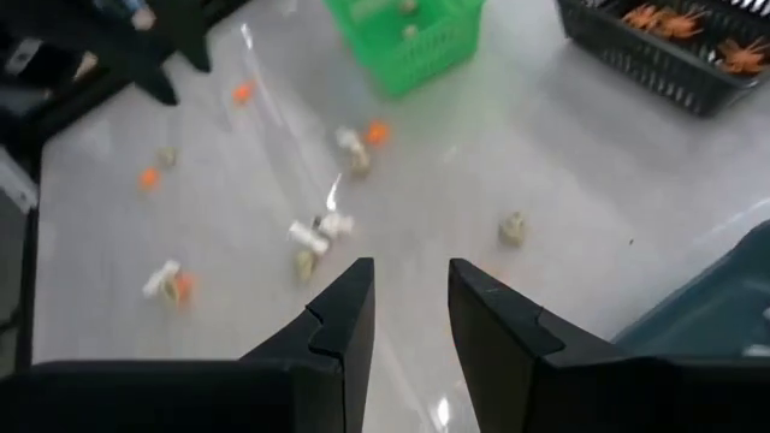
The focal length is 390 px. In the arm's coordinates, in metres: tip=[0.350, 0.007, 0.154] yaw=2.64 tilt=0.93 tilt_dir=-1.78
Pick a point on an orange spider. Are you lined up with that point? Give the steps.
Orange spider: at (744, 59)
Spot straight below the gripper: (494, 363)
Offset right in the image ≈ 0.190 m
Offset up in the image ≈ 0.180 m
Image right, in the arm's axes = (cos(yaw), sin(yaw)) = (cos(2.64), sin(2.64)) = (-0.877, 0.481)
Image up, in the arm's axes = (-sin(yaw), cos(yaw)) = (-0.481, -0.877)
Move = offset right × image right + offset up × image up = 0.190 × (-0.877, 0.481) + 0.180 × (-0.481, -0.877) = (-0.253, -0.066) m
Goal = tip + move = (0.350, 0.007) + (-0.253, -0.066) = (0.097, -0.059) m
Distance to move = √((-0.253)² + (-0.066)²) = 0.261 m
Lined up (within 0.02 m)? 0.261 ≥ 0.02, so no
